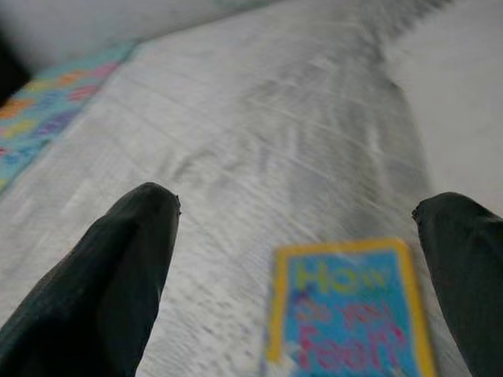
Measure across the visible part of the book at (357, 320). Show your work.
Physical span ≈ 16.7 cm
Endpoints: (269, 319), (425, 322)
Apparent span = √((425 − 269)² + (322 − 319)²) = 156 px
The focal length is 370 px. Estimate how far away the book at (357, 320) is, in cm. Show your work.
Distance = focal length × physical span ÷ apparent span = 370 × 16.7 ÷ 156 = 39.6 cm
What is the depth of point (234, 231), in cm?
55.8
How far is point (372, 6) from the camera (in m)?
1.018
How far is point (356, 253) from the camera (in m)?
0.462
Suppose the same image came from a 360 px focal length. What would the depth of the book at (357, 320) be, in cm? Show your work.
Distance = focal length × physical span ÷ apparent span = 360 × 16.7 ÷ 156 = 38.5 cm
